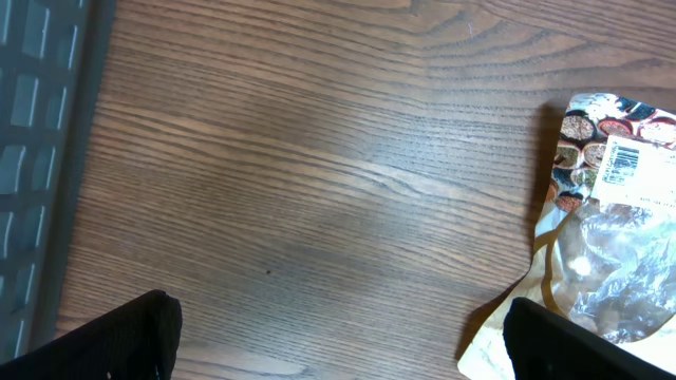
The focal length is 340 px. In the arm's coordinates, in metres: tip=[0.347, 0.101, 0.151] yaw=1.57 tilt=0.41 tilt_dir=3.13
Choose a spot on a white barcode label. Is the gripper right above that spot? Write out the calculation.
White barcode label: pixel (637, 172)
Going straight down, the gripper lands at: (337, 227)
Gap right in the picture ≈ 0.183 m
Gap up in the picture ≈ 0.042 m
Picture right, in the arm's axes = (cos(yaw), sin(yaw)) = (cos(1.57), sin(1.57)) = (0.001, 1.000)
Picture up, in the arm's axes = (-sin(yaw), cos(yaw)) = (-1.000, 0.001)
Move = gap right × picture right + gap up × picture up = 0.183 × (0.001, 1.000) + 0.042 × (-1.000, 0.001) = (-0.042, 0.183) m
Target = tip + move = (0.347, 0.101) + (-0.042, 0.183) = (0.305, 0.284) m
Distance to move = √((-0.042)² + 0.183²) = 0.188 m
Lined up (within 0.02 m)? 0.188 ≥ 0.02, so no
